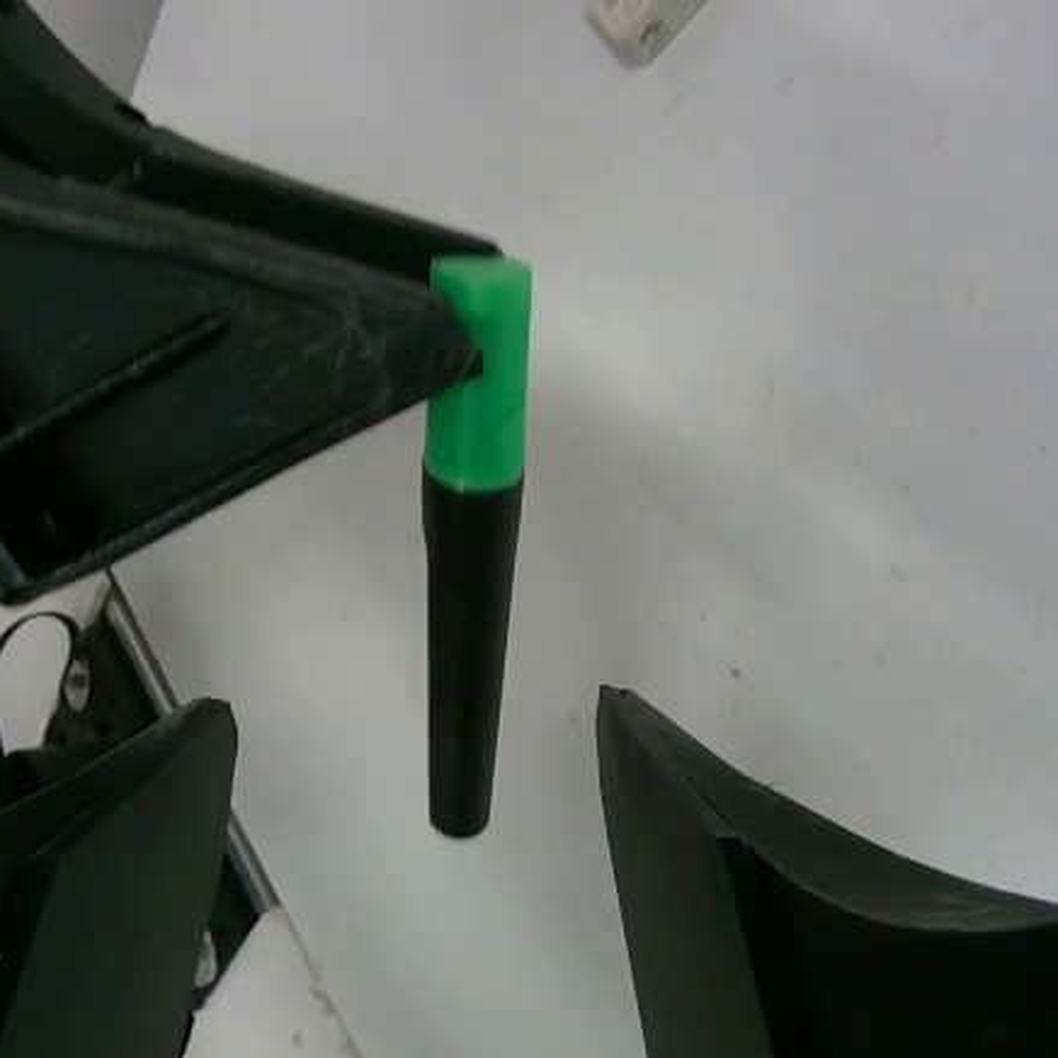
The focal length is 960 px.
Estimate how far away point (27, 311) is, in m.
0.143
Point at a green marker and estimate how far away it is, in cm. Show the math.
Location: (474, 467)
Endpoints: (428, 545), (515, 548)
Size in the image = sqrt((515 - 428)^2 + (548 - 545)^2) = 87 px
Actual size ≈ 1.4 cm
Depth = focal length * actual size / size in the image = 960 * 1.4 / 87 = 15.4 cm
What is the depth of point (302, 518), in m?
0.391
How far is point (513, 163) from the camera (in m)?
0.313
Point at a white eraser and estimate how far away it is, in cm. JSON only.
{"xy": [634, 42], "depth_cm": 26.7}
